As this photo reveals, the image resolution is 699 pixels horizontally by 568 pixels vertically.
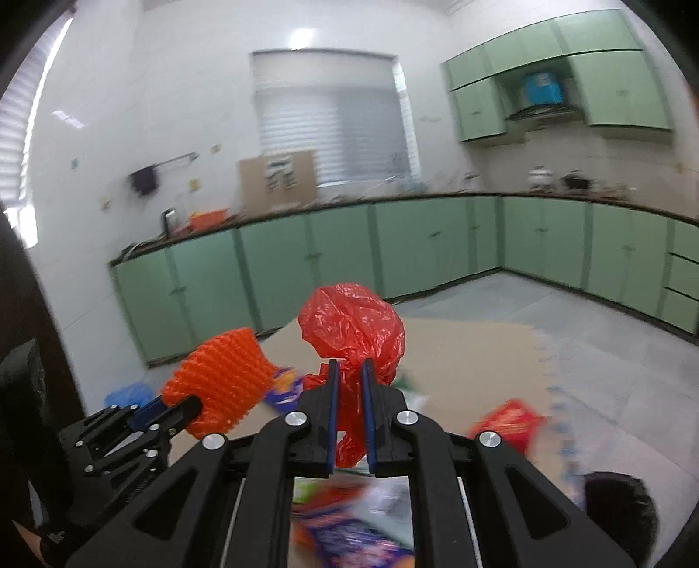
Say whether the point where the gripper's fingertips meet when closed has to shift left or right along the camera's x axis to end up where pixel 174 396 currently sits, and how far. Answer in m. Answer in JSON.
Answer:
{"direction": "left", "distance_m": 0.126}

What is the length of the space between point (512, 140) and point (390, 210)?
1732 millimetres

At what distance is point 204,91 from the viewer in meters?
1.41

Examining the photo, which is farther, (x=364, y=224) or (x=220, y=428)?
(x=364, y=224)

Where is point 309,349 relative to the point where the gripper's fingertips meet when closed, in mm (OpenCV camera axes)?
(-82, 65, 389)

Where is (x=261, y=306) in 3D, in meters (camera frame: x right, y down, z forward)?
(-0.549, 0.049, 1.598)

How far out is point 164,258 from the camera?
1.28 meters

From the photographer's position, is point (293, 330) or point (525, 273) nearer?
point (293, 330)

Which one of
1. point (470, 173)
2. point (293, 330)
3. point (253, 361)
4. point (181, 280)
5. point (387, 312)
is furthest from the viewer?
point (470, 173)

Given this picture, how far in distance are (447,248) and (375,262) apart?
0.63m

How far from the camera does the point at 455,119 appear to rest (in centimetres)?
226.5

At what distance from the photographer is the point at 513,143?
6.969 feet

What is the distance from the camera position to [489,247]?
7.116 ft

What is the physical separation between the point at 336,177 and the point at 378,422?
7.294 ft

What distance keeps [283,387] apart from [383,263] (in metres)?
1.52

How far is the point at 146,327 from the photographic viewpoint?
4.380 ft

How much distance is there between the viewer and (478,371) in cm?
36.7

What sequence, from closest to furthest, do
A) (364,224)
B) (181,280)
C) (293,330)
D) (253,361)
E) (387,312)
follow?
(387,312) → (253,361) → (293,330) → (181,280) → (364,224)

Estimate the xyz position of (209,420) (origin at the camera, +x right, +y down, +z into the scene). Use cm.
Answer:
(-10.3, 9.0, 16.3)

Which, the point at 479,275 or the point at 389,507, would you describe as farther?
the point at 479,275

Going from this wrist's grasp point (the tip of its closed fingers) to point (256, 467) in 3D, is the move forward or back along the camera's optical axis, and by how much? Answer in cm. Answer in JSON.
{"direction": "back", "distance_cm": 7.3}

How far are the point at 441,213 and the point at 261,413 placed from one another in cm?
190.0

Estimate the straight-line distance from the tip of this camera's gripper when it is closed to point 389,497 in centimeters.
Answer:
13.0

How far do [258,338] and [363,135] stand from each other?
1.84m

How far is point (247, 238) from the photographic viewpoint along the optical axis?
145.1 cm

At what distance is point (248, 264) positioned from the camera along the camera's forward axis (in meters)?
1.50

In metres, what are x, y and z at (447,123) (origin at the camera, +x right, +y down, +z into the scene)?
(1.009, -1.825, 2.244)
